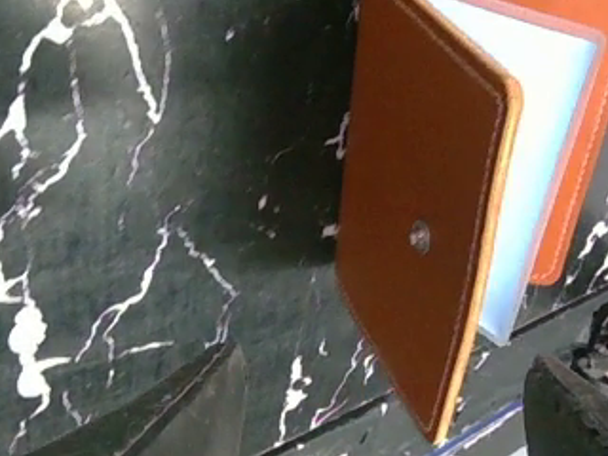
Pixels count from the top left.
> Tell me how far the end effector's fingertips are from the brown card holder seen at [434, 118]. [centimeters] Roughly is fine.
5 centimeters
